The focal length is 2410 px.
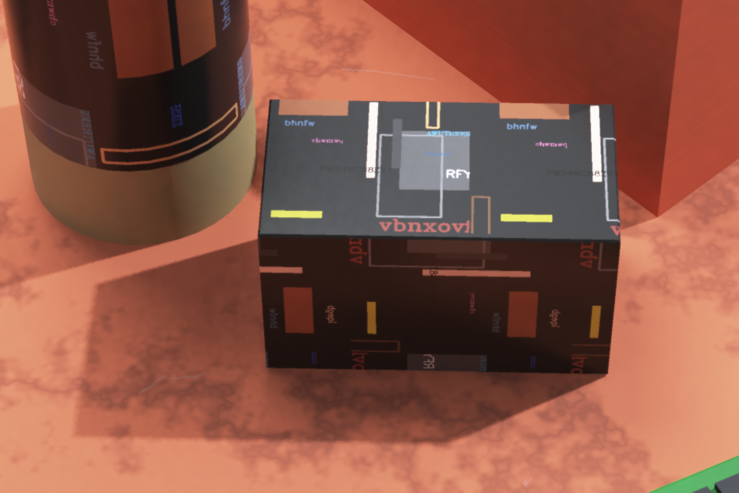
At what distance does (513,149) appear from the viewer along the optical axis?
2.749 feet

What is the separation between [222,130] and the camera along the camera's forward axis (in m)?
0.884

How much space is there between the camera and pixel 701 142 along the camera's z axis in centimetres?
90.3

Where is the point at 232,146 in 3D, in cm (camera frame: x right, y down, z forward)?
(-5.1, -3.7, 89.6)

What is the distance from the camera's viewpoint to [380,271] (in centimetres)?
82.4

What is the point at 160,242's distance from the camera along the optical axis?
0.907 m

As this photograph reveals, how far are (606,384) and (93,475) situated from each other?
0.604 feet

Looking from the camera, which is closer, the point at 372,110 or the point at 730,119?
the point at 372,110

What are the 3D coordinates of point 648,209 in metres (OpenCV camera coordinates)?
(0.106, -0.014, 0.914)

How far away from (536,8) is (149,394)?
0.204m

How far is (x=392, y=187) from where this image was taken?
826 mm

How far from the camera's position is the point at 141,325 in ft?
2.887

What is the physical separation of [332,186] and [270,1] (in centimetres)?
18.9

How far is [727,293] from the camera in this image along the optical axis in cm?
88.7

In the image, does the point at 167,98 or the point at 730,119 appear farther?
the point at 730,119

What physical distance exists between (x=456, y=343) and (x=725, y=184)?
141 millimetres
